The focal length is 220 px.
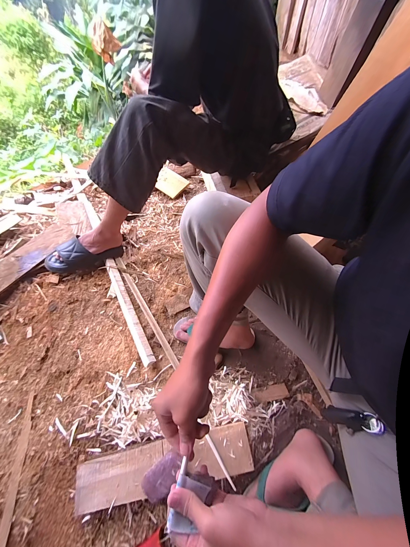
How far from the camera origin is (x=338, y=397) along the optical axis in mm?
424

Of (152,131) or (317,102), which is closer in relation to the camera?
(152,131)

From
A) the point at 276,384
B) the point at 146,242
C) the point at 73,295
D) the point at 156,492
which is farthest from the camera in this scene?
the point at 146,242

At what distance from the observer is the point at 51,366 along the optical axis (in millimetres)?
676

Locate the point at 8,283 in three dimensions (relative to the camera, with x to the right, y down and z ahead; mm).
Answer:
(-688, 34, 775)

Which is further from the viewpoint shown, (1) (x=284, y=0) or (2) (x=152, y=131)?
(1) (x=284, y=0)

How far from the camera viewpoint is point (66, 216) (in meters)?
1.01

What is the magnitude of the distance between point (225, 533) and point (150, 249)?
2.722 ft

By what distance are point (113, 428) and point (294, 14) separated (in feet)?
7.51

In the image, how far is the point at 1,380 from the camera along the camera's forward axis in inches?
25.88

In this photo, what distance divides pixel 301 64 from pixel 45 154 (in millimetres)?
1968

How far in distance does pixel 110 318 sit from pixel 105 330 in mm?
43

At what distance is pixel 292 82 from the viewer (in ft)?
3.56

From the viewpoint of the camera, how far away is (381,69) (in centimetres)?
45.4

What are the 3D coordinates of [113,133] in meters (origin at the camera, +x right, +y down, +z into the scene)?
(-0.247, -0.379, 0.600)

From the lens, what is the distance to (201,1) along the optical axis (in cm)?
50.8

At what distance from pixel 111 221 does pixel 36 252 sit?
31.2 cm

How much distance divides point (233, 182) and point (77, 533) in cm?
111.2

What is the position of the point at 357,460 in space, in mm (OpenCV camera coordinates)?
(257, 315, 374)

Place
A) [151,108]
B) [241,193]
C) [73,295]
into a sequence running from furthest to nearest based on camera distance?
[241,193]
[73,295]
[151,108]

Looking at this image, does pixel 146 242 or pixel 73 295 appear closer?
pixel 73 295

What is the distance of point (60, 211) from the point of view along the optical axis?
1.02m

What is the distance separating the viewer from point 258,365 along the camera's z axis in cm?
69.8
